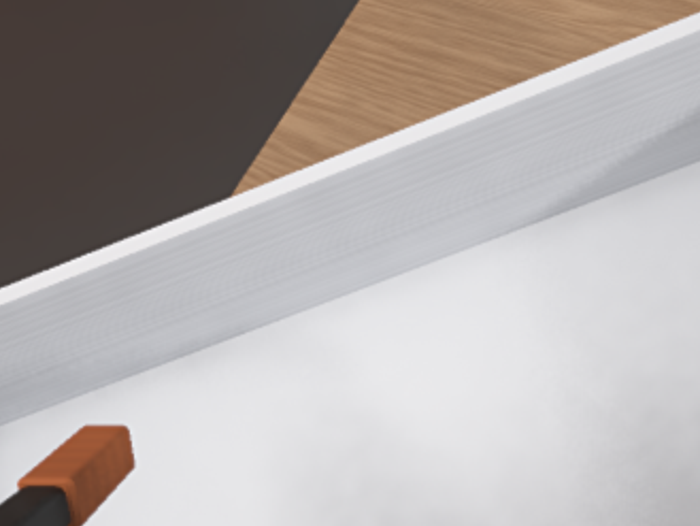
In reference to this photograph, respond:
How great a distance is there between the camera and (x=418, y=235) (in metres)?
0.150

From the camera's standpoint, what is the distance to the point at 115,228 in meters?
0.216

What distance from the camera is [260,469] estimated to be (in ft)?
0.529

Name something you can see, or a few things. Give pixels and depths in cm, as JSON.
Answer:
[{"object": "bin", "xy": [550, 356], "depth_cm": 14.5}]

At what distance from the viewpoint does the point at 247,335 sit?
178 millimetres

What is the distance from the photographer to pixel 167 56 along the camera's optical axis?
0.794 feet

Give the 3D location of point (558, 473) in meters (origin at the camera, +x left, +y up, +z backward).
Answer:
(-0.052, -0.052, -0.134)

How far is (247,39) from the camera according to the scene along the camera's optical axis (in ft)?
0.759

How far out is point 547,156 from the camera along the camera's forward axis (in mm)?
131

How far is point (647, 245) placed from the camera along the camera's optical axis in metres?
0.147
